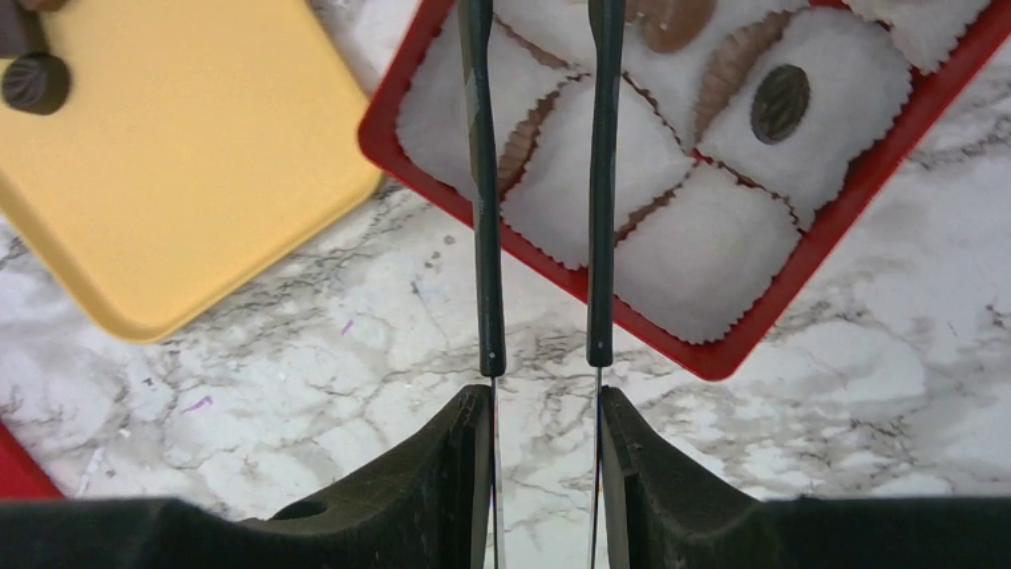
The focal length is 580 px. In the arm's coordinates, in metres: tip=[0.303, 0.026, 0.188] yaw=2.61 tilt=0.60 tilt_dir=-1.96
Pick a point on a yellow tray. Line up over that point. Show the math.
Yellow tray: pixel (193, 165)
Going straight down, the gripper lands at: (581, 294)
Gap right in the image ≈ -0.220 m
Gap up in the image ≈ 0.058 m
Image right, in the arm's axes = (cos(yaw), sin(yaw)) = (cos(2.61), sin(2.61)) = (-0.862, 0.507)
Image up, in the arm's axes = (-sin(yaw), cos(yaw)) = (-0.507, -0.862)
Move = gap right * image right + gap up * image up = -0.220 * (-0.862, 0.507) + 0.058 * (-0.507, -0.862) = (0.160, -0.162) m
New position = tip + move = (0.303, 0.026) + (0.160, -0.162) = (0.463, -0.136) m
Distance to move = sqrt(0.160^2 + (-0.162)^2) = 0.228 m
Lined up already (within 0.02 m)? 0.228 >= 0.02, so no
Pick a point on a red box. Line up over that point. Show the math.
Red box: pixel (710, 359)
Going straight down, the gripper lands at: (581, 294)
Gap right in the image ≈ 0.061 m
Gap up in the image ≈ -0.036 m
Image right, in the arm's axes = (cos(yaw), sin(yaw)) = (cos(2.61), sin(2.61)) = (-0.862, 0.507)
Image up, in the arm's axes = (-sin(yaw), cos(yaw)) = (-0.507, -0.862)
Move = gap right * image right + gap up * image up = 0.061 * (-0.862, 0.507) + (-0.036) * (-0.507, -0.862) = (-0.034, 0.062) m
New position = tip + move = (0.303, 0.026) + (-0.034, 0.062) = (0.269, 0.088) m
Distance to move = sqrt((-0.034)^2 + 0.062^2) = 0.071 m
Lined up already (within 0.02 m)? 0.071 >= 0.02, so no
